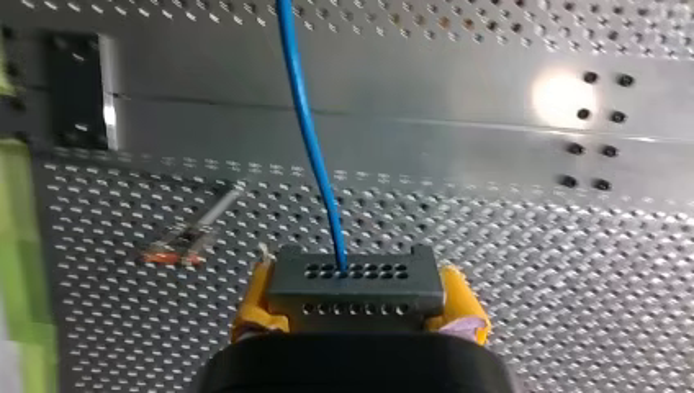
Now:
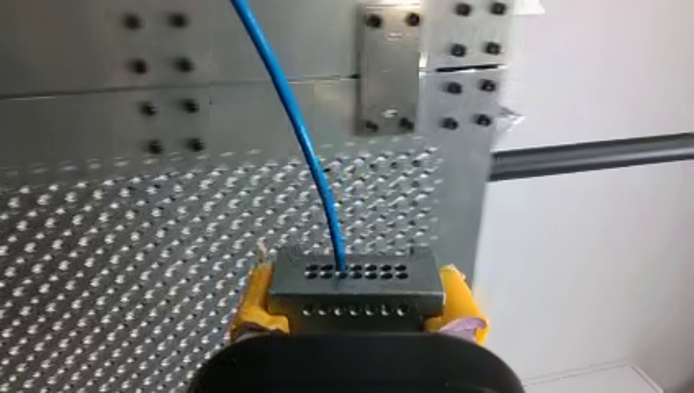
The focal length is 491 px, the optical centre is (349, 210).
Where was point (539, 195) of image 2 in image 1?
out of view
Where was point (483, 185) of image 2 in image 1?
out of view
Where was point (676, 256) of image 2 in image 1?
out of view
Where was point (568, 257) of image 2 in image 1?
out of view
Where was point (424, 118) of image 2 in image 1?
out of view
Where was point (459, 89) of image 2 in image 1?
out of view
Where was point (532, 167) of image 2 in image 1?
out of view
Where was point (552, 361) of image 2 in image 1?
out of view
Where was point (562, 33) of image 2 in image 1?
out of view
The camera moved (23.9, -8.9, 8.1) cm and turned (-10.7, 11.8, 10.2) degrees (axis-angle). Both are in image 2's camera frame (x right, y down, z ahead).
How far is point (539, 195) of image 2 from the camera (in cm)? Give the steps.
In image 1: out of view, so can't triangulate
Estimated depth: about 141.1 cm
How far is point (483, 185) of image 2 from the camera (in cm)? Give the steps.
In image 1: out of view, so can't triangulate
Estimated depth: about 46.1 cm
